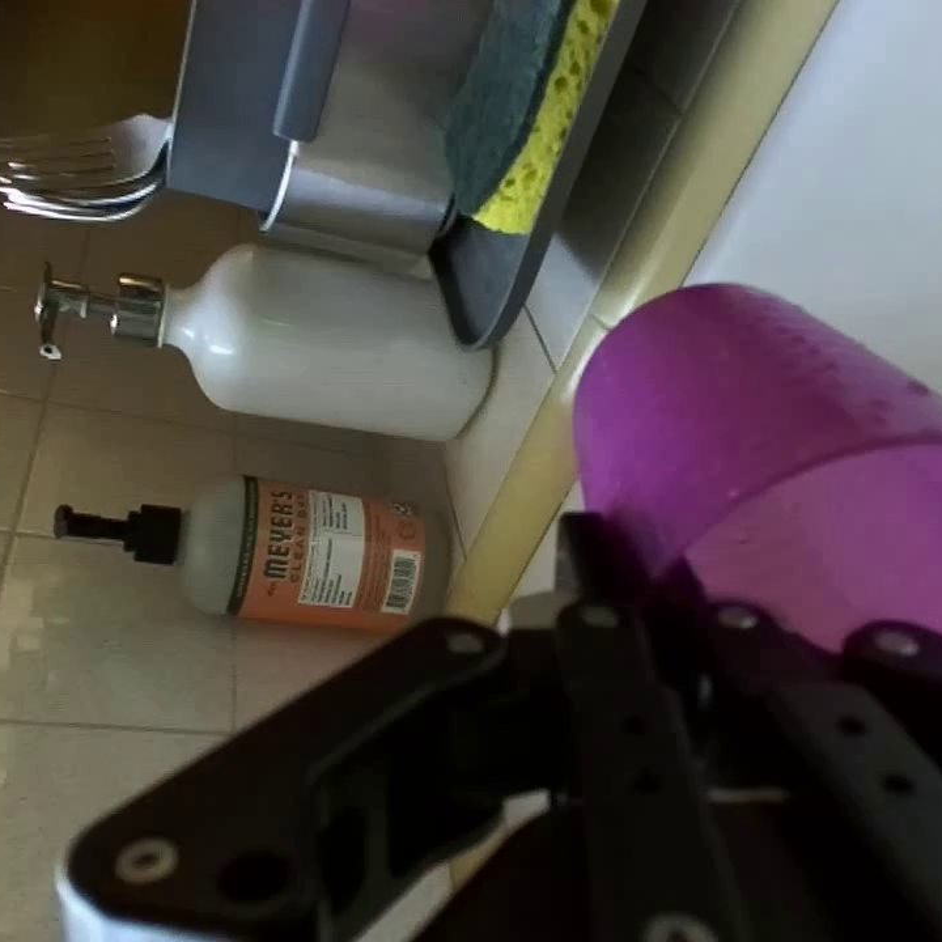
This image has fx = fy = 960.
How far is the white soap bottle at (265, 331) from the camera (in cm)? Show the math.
Real span ≈ 20.6 cm
Edge pixels: (37, 298), (495, 366)
Span in the image = √((495 - 37)² + (366 - 298)²) = 463 px
Distance from the camera = focal length × real span / span in the image = 960 × 20.6 / 463 = 42.7 cm
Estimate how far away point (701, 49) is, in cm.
32.7
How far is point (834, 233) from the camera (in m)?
0.34
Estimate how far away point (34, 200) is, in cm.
38.8
